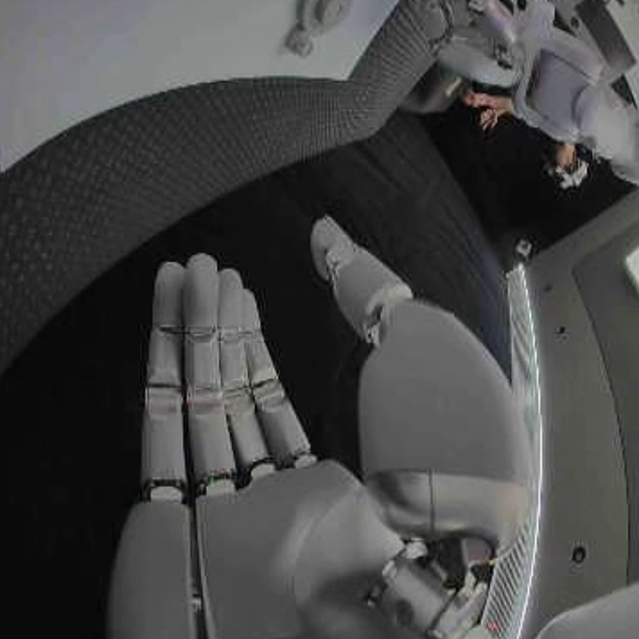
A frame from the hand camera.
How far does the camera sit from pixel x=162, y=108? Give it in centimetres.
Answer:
It's about 13 cm away.
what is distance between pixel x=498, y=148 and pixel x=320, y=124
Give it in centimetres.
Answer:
Close to 291 cm.
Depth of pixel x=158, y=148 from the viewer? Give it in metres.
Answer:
That's 0.16 m.
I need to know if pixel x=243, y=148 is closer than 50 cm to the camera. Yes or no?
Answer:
yes
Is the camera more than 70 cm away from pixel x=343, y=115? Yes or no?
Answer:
no
